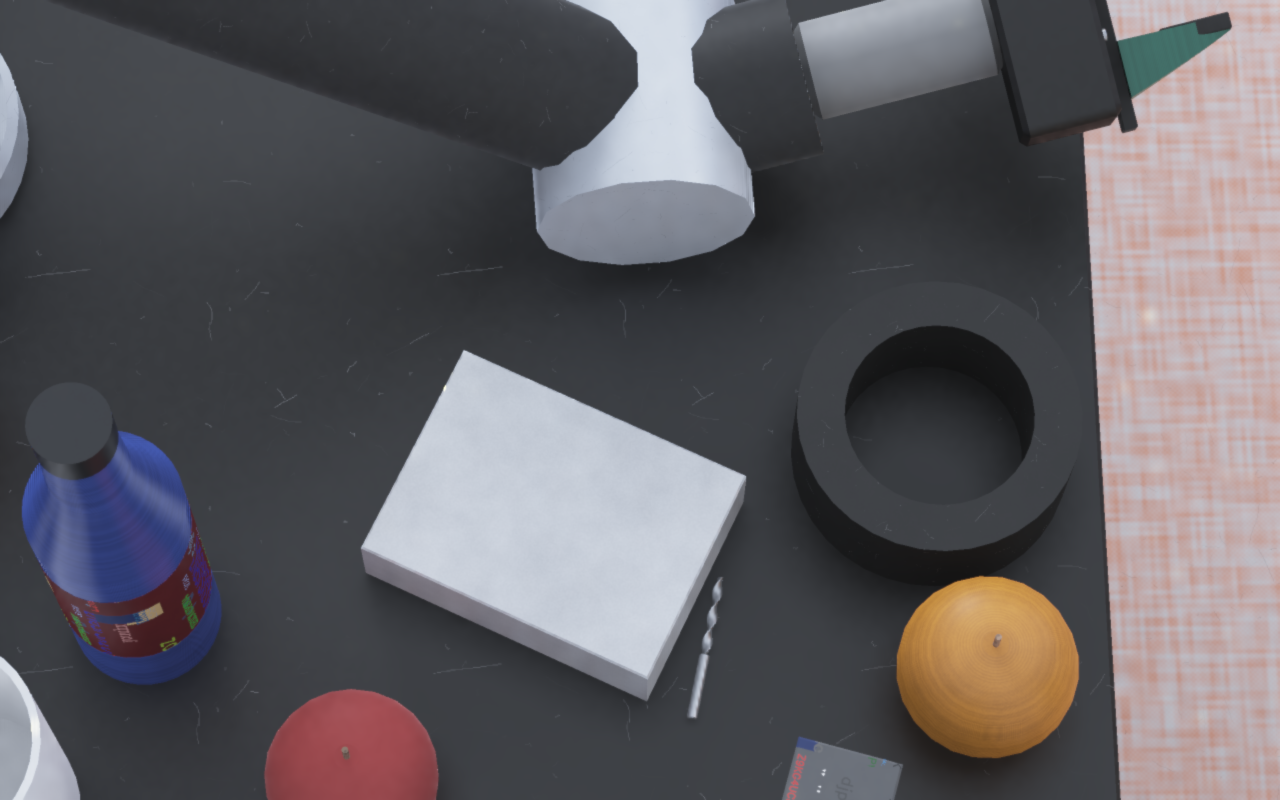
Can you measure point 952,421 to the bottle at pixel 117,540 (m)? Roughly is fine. Roughly 0.4 m in a straight line.
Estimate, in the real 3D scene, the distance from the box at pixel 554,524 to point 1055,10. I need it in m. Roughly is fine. Straight line: 0.3 m.
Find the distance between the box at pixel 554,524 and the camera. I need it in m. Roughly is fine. Estimated at 1.4 m.
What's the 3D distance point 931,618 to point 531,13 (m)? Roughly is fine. My estimate is 0.3 m.
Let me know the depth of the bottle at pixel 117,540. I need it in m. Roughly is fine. Depth: 1.3 m.
